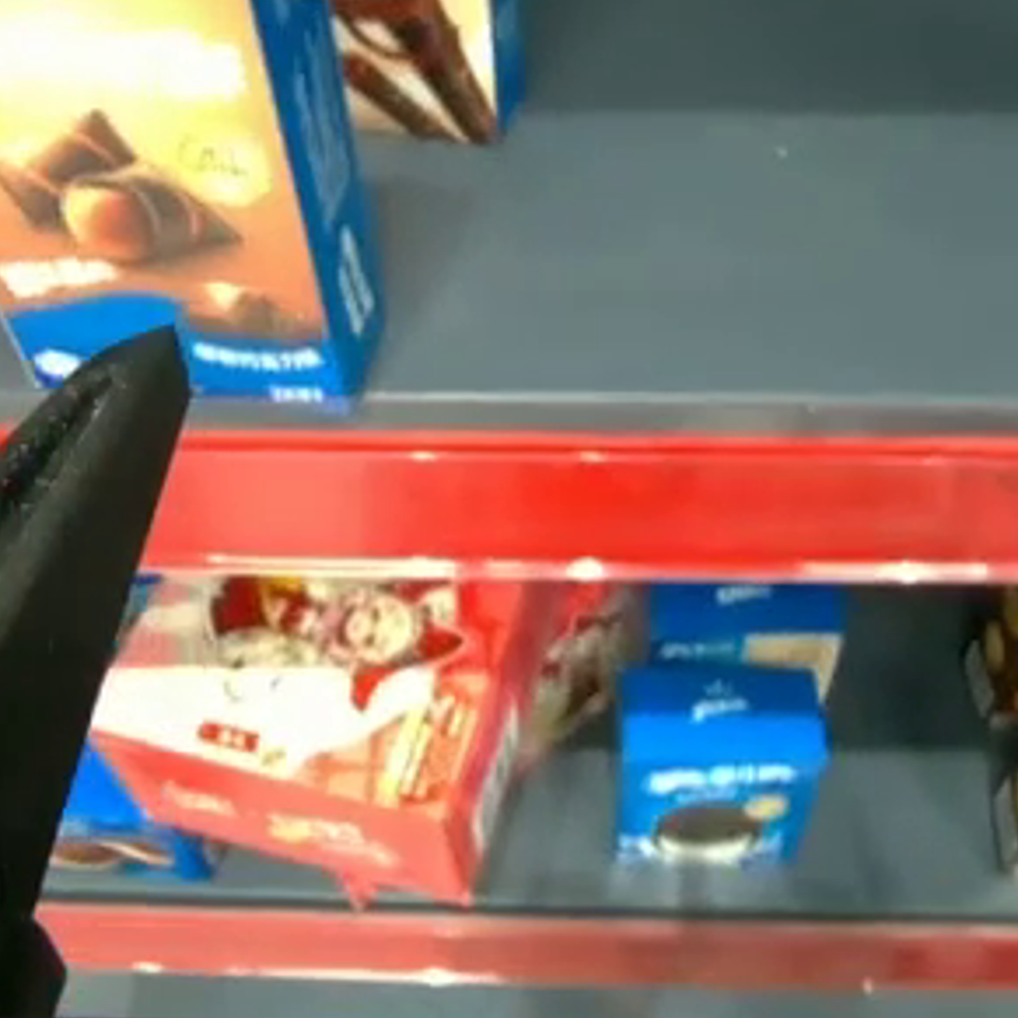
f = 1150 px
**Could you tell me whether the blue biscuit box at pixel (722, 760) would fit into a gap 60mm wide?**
No

